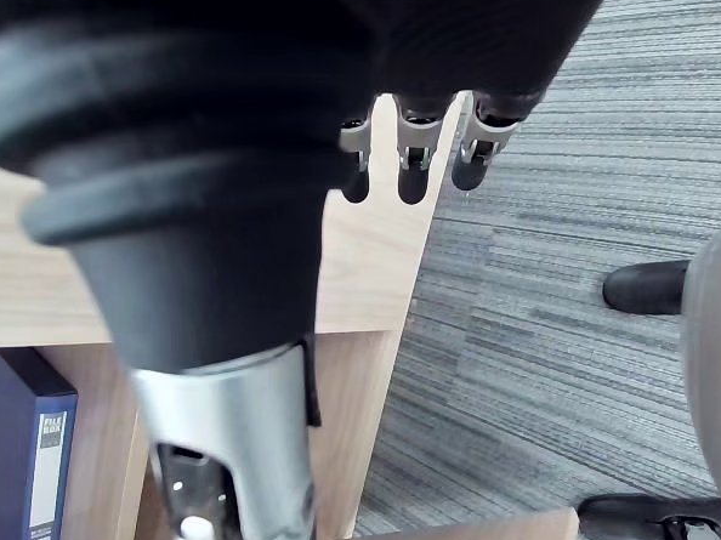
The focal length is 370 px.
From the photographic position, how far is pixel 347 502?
0.66 meters

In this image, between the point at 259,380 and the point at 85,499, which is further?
the point at 85,499

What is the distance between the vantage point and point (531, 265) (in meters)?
0.57

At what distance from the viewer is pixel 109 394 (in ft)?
1.17

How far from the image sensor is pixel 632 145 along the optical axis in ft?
1.69

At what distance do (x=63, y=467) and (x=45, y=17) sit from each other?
19.60 inches

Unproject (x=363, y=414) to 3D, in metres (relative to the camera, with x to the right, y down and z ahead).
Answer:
(0.006, 0.261, 0.644)

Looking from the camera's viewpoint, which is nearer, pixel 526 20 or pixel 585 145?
pixel 526 20

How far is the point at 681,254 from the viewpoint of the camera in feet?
1.54

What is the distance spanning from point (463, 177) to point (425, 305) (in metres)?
0.50

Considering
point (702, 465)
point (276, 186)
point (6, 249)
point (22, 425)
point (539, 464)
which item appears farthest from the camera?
point (539, 464)

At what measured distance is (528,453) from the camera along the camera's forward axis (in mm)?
539

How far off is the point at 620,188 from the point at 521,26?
566 millimetres

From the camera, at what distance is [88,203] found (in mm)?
49

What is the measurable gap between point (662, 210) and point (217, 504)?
24.07 inches

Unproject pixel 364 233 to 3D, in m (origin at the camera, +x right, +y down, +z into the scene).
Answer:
(0.006, -0.049, 0.494)

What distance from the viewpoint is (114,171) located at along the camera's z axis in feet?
0.16

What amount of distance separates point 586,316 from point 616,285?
5.6cm

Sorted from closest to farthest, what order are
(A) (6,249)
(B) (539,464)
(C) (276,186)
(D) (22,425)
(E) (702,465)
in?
1. (C) (276,186)
2. (A) (6,249)
3. (D) (22,425)
4. (E) (702,465)
5. (B) (539,464)

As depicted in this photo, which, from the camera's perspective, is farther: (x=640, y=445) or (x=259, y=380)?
(x=640, y=445)

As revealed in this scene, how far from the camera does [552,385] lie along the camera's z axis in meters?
0.53

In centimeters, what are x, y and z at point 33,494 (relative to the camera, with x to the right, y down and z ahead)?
(-33.4, 22.9, 34.6)
